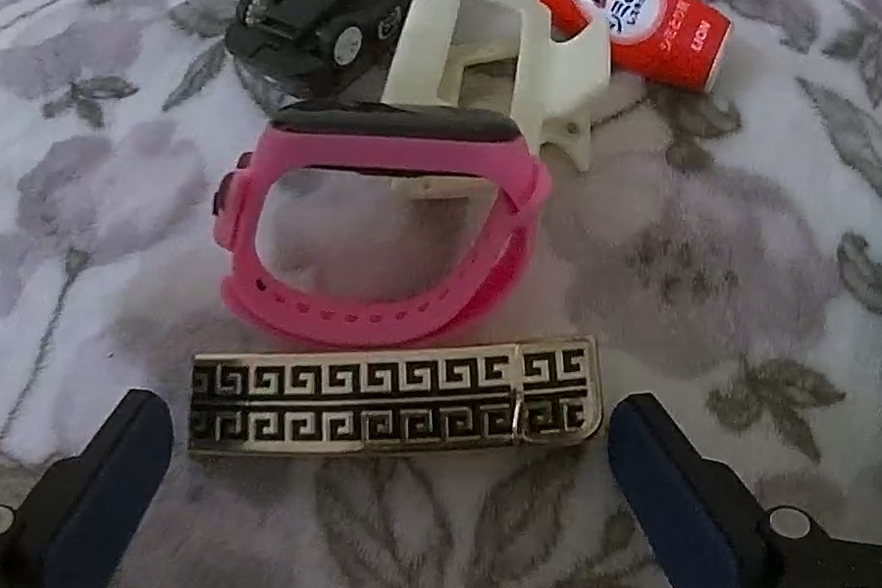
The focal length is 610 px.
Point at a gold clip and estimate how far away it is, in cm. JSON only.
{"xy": [393, 396], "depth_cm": 11.0}
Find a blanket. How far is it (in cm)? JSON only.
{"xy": [718, 224], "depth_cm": 13.0}
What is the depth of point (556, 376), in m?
0.11
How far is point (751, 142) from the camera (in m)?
0.14
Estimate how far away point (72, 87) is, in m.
0.18
